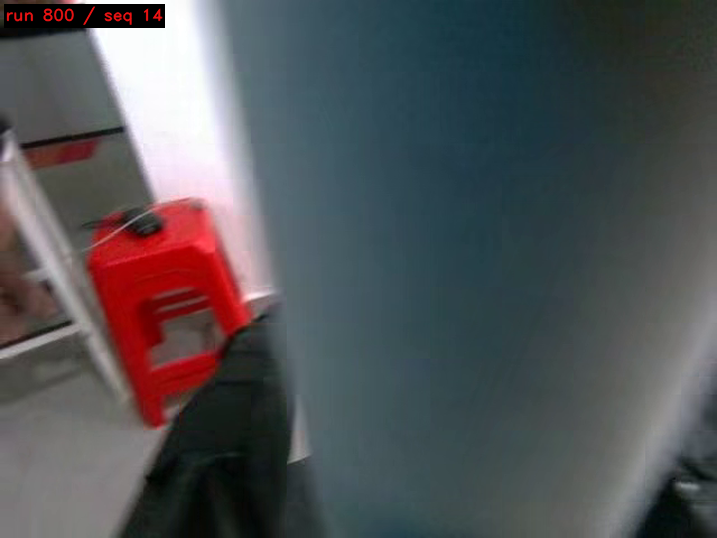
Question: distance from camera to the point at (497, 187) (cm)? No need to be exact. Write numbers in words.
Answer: four centimetres

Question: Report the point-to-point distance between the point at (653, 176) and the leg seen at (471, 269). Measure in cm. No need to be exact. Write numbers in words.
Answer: two centimetres

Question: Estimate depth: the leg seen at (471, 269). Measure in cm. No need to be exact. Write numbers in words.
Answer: five centimetres

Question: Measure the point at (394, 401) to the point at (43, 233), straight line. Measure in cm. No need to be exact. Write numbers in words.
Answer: one hundred eighteen centimetres

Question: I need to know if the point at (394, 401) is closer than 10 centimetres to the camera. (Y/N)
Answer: Y

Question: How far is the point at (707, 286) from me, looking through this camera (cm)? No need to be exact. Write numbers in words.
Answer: five centimetres

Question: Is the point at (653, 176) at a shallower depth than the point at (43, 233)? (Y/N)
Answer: Y

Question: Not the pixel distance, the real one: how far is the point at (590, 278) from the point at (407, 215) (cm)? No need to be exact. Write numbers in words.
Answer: two centimetres

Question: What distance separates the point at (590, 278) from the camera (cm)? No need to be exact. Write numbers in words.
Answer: five centimetres

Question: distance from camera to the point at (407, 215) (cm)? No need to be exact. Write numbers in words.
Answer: five centimetres

